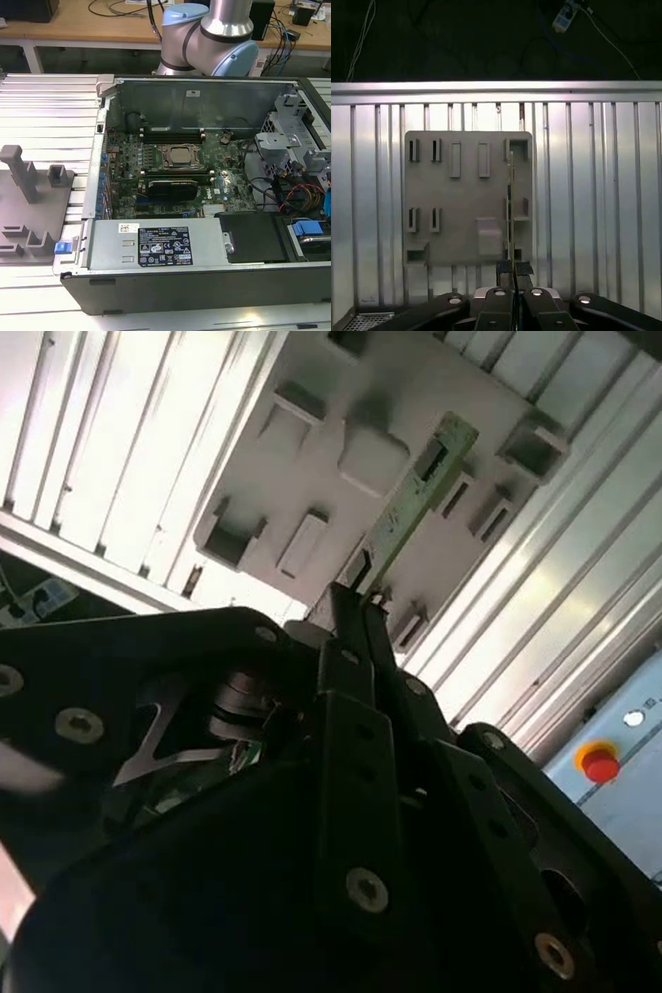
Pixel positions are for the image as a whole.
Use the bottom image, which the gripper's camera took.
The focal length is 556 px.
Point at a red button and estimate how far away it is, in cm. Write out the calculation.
Pixel: (596, 764)
Edge pixels: (584, 773), (616, 758)
Apparent span = √((616 − 584)² + (773 − 758)²) = 35 px
Real span ≈ 2.9 cm
Depth = focal length × real span ÷ apparent span = 556 × 2.9 ÷ 35 = 46.1 cm
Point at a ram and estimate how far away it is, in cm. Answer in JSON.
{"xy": [423, 488], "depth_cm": 15.8}
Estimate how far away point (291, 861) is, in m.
0.070
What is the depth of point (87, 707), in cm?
7.6
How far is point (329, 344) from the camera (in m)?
0.337
